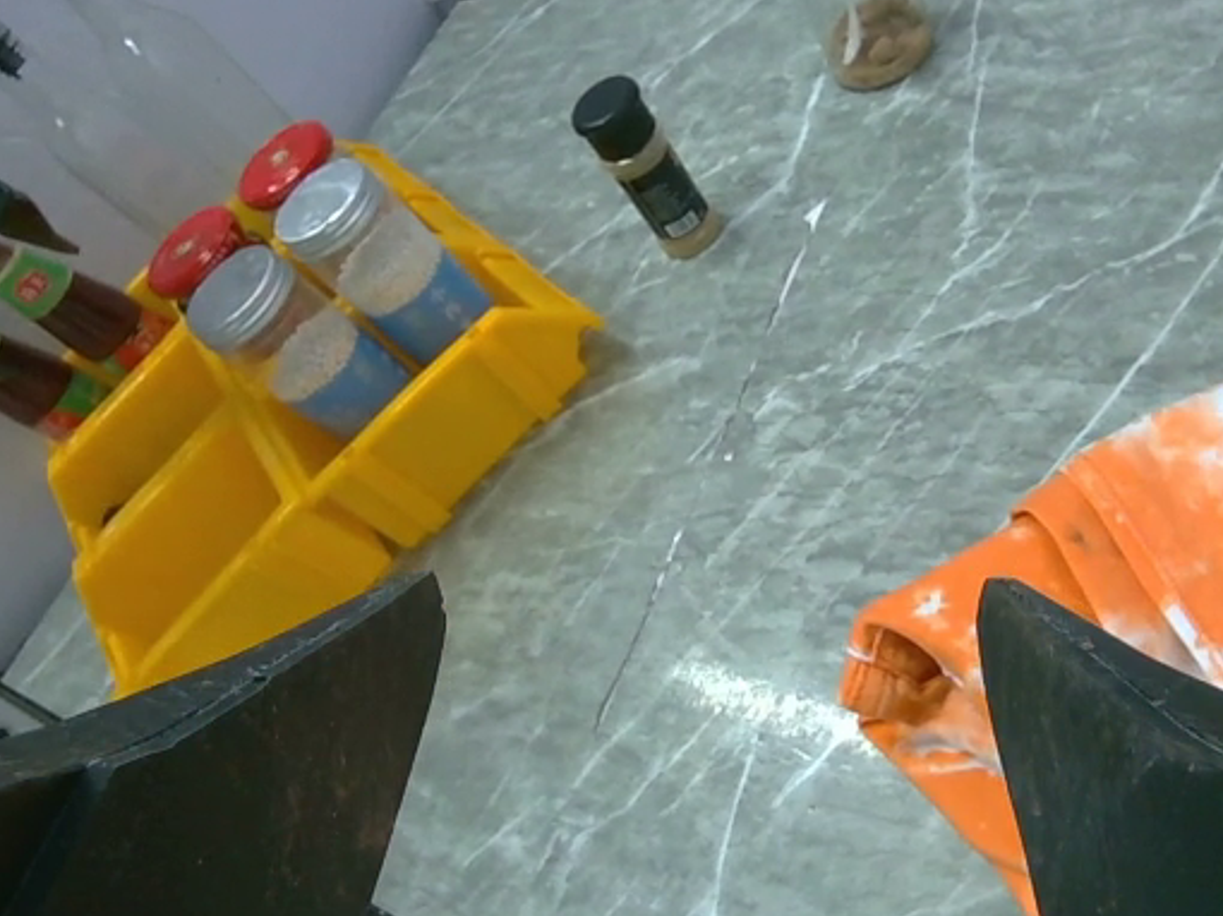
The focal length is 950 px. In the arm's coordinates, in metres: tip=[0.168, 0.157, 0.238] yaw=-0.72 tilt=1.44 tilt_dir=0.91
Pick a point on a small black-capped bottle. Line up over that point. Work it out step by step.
Small black-capped bottle: at (615, 118)
Going straight down, the gripper lands at: (1015, 858)
Offset right in the picture ≈ -0.130 m
Offset up in the picture ≈ 0.354 m
Picture right, in the arm's axes = (cos(yaw), sin(yaw)) = (cos(-0.72), sin(-0.72)) = (0.752, -0.659)
Picture up, in the arm's axes = (-sin(yaw), cos(yaw)) = (0.659, 0.752)
Move = offset right * picture right + offset up * picture up = -0.130 * (0.752, -0.659) + 0.354 * (0.659, 0.752) = (0.136, 0.352) m
Target = tip + move = (0.168, 0.157) + (0.136, 0.352) = (0.304, 0.509) m
Distance to move = sqrt(0.136^2 + 0.352^2) = 0.377 m
Already lined up (within 0.02 m)? 0.377 >= 0.02, so no
